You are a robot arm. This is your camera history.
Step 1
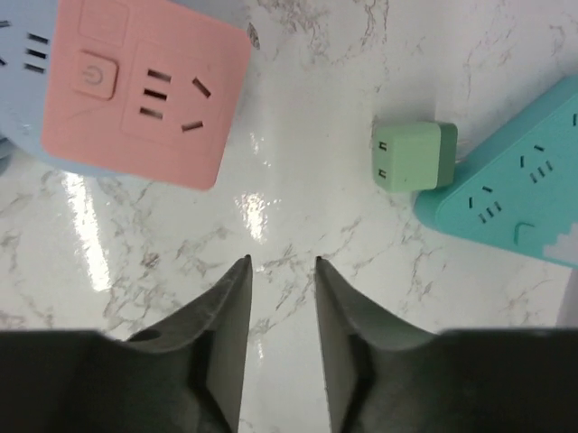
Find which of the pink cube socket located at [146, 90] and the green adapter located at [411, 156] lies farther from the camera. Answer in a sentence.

I'd go with the green adapter.

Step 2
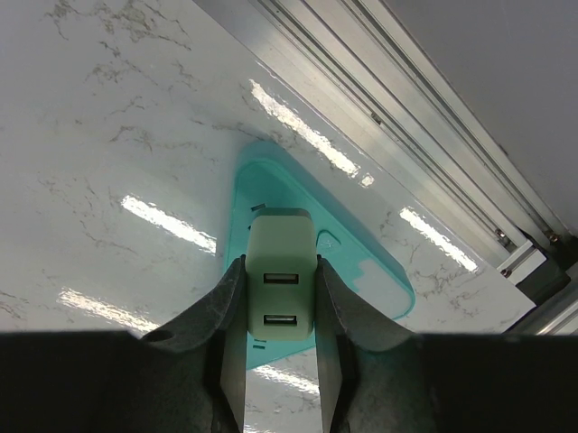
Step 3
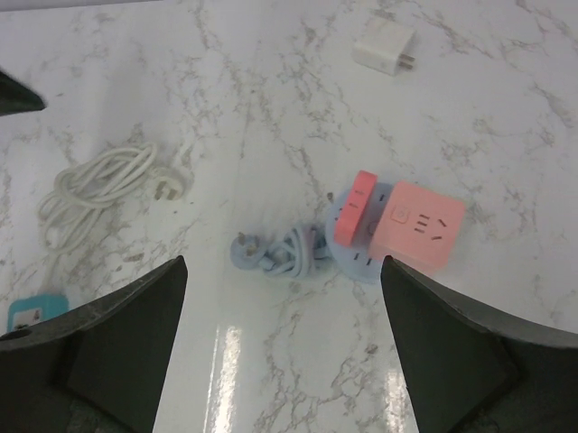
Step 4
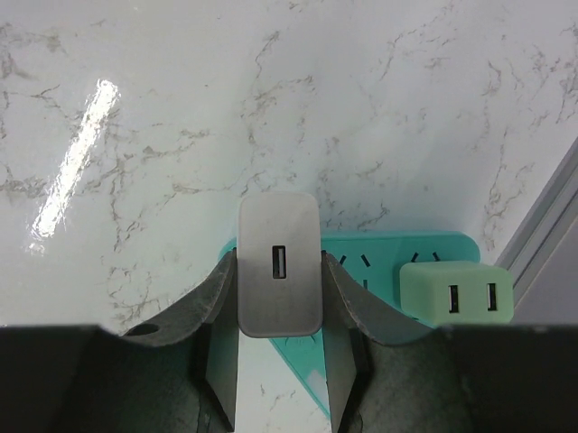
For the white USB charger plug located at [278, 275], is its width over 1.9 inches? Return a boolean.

false

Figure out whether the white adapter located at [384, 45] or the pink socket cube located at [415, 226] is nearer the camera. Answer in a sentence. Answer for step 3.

The closer one is the pink socket cube.

